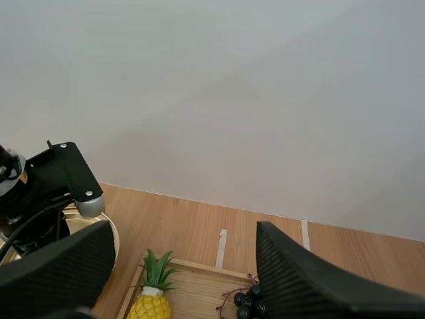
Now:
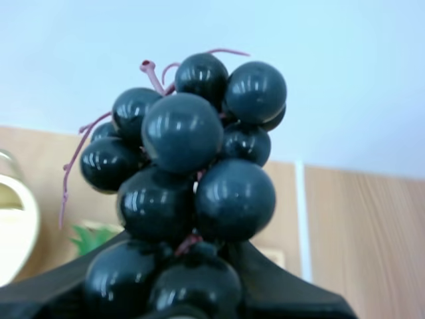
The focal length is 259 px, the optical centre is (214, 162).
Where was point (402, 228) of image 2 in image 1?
[387, 273]
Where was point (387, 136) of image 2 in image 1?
[366, 199]
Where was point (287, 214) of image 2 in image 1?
hidden
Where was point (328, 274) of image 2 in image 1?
hidden
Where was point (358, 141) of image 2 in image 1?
[346, 202]
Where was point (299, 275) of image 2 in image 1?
hidden
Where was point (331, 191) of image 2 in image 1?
[329, 242]
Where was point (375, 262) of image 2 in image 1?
hidden
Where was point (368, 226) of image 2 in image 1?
[360, 270]
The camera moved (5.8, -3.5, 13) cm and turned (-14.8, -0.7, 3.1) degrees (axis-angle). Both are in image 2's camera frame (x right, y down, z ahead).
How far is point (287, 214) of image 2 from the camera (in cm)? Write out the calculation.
Same point in image 1: hidden, so can't triangulate
Estimated depth: about 38.2 cm
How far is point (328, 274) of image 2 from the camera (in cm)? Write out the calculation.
Same point in image 1: hidden, so can't triangulate
Estimated depth: about 33.6 cm
